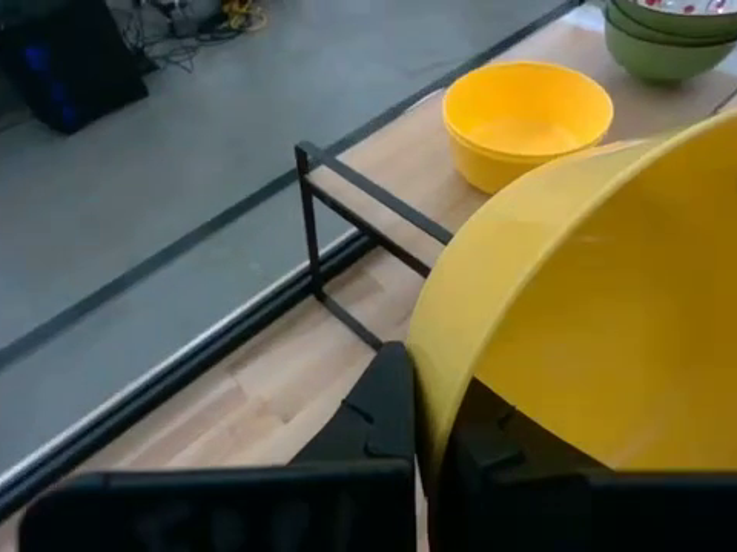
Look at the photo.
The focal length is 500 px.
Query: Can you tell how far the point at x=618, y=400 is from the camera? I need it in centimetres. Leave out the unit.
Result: 14.5
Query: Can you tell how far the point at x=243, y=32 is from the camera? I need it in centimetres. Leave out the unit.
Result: 292.6
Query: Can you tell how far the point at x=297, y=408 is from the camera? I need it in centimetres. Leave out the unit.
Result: 45.1
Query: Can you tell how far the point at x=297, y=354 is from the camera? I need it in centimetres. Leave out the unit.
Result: 48.7
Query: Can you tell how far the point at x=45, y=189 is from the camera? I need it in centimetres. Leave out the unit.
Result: 213.7
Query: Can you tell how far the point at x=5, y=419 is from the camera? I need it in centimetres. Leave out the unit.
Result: 148.8
